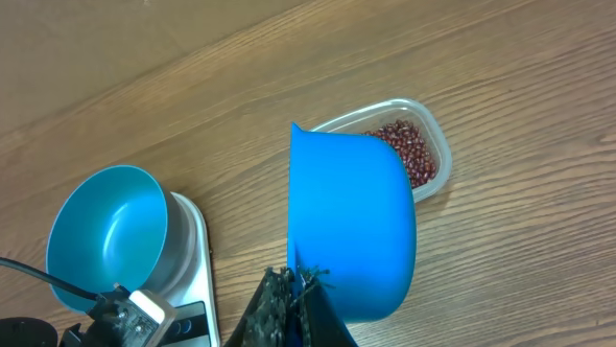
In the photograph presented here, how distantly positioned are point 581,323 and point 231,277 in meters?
0.372

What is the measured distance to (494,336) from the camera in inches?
13.41

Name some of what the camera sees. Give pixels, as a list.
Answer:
- blue scoop (350, 232)

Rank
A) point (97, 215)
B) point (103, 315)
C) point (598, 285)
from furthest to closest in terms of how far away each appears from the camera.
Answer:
point (97, 215)
point (598, 285)
point (103, 315)

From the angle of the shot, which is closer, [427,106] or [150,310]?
[150,310]

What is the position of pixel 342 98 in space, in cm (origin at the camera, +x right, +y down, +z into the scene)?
(4.9, -10.6, 48.0)

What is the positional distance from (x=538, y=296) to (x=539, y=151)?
15.8cm

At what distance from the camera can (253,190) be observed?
46.7 cm

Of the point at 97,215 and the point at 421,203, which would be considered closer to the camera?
the point at 421,203

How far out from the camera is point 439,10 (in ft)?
1.605

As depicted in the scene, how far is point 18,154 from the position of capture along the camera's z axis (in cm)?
62.8

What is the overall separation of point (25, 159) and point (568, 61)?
878mm

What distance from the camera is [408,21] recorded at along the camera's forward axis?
0.497 m

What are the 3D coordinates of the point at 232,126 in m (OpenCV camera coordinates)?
(-0.116, -0.071, 0.514)

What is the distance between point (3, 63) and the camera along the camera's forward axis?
1.733 ft

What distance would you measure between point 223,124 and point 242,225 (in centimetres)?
16.5

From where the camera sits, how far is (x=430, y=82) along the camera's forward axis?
0.453 metres

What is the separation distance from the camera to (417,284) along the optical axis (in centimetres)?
37.4
